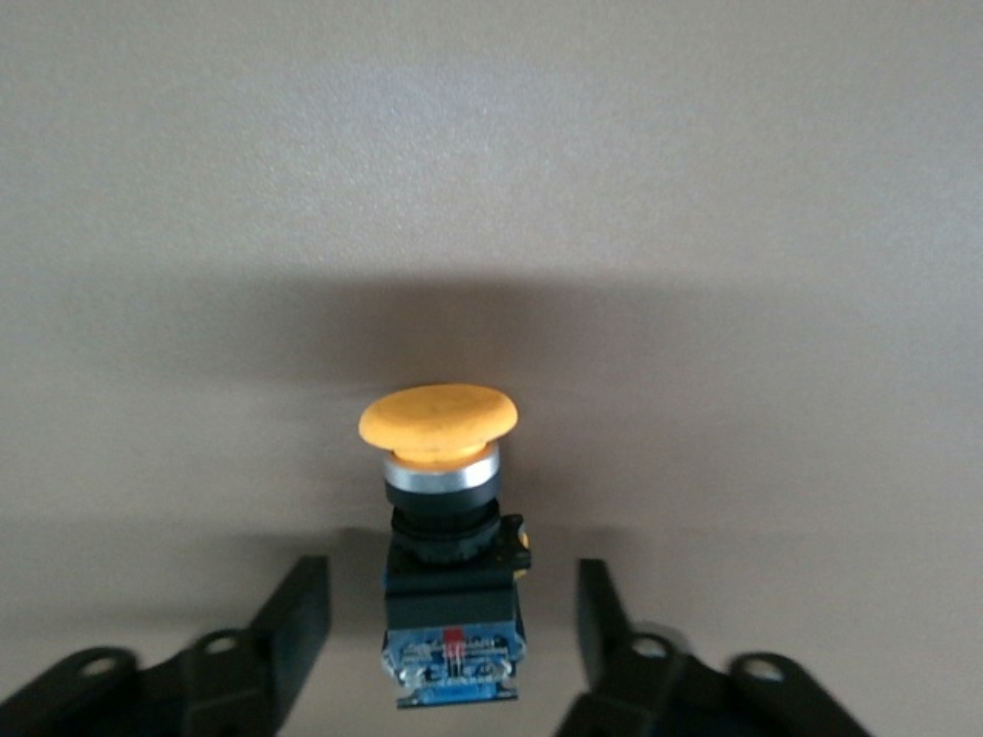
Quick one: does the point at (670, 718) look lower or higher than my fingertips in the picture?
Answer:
lower
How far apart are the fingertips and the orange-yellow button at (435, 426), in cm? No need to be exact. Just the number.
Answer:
5
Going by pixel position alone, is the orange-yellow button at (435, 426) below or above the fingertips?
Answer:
above
